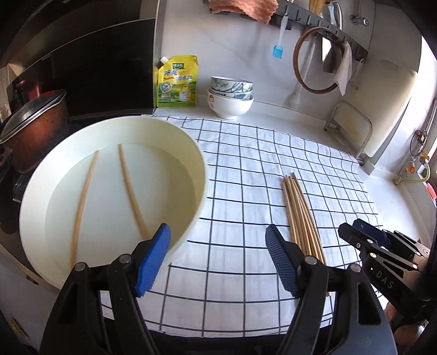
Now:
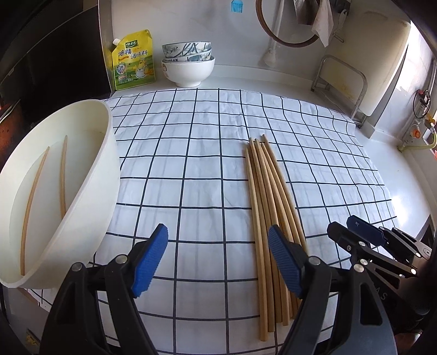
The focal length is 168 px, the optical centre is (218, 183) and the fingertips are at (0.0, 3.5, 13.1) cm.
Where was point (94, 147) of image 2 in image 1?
[157, 163]
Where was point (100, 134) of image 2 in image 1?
[161, 151]
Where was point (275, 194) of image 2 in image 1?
[304, 217]
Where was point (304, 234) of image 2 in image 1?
[322, 246]
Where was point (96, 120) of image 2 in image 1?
[156, 137]
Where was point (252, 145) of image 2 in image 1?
[287, 180]
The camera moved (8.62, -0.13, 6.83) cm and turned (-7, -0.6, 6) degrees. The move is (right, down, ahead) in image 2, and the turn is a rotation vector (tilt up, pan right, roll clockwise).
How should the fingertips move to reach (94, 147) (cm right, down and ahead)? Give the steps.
Match in image 1: (157, 163)
Lens distortion: too large to triangulate
Estimated depth ≈ 19.2 cm
Right of the camera ≈ -18.2 cm
Down from the camera ≈ -5.2 cm
Offset = (right, down, depth) - fingertips = (-18.2, -5.2, 19.2) - (0.0, 3.5, 13.1) = (-18.2, -8.7, 6.1) cm
Between the fingers? no
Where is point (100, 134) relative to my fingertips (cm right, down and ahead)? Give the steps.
Match in image 1: (161, 151)
Lens distortion: too large to triangulate
Estimated depth ≈ 20.8 cm
Right of the camera ≈ -18.4 cm
Down from the camera ≈ -7.6 cm
Offset = (right, down, depth) - fingertips = (-18.4, -7.6, 20.8) - (0.0, 3.5, 13.1) = (-18.4, -11.1, 7.7) cm
Between the fingers? no
